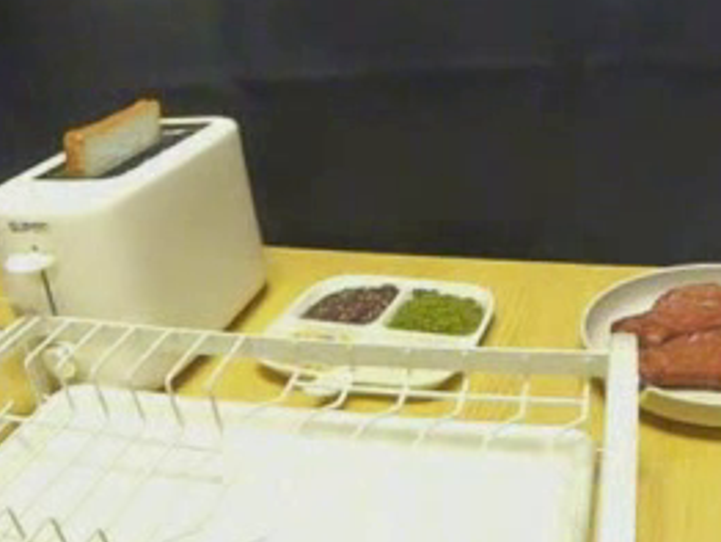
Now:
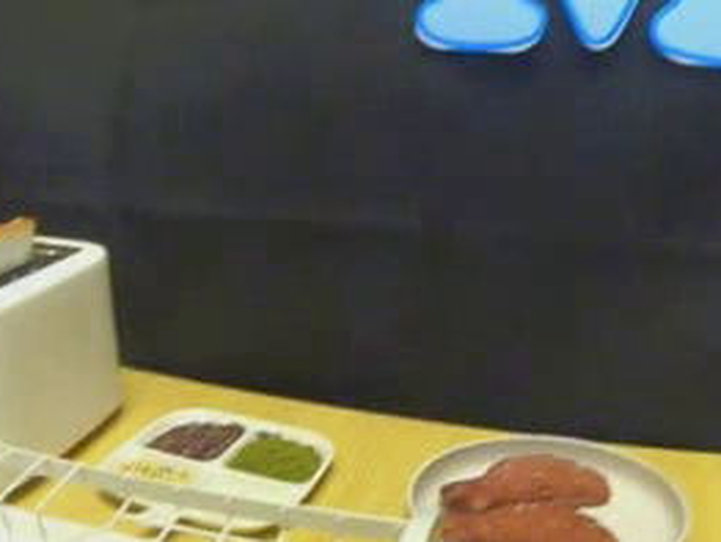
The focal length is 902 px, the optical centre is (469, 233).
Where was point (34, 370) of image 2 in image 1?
[179, 247]
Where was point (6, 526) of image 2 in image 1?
[174, 415]
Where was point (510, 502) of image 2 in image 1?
[684, 333]
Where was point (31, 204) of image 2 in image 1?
[150, 89]
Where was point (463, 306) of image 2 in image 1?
[611, 147]
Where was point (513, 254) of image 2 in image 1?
[656, 88]
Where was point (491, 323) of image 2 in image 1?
[641, 161]
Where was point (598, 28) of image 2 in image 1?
out of view
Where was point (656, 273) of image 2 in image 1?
out of view
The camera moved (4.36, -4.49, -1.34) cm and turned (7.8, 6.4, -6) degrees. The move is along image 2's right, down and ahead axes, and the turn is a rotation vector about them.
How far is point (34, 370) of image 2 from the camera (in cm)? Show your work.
Match in image 1: (179, 247)
Lens distortion: too large to triangulate
Depth by eye ≈ 60.2 cm
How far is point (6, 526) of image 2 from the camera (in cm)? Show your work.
Match in image 1: (174, 415)
Lens distortion: too large to triangulate
Depth by eye ≈ 51.7 cm
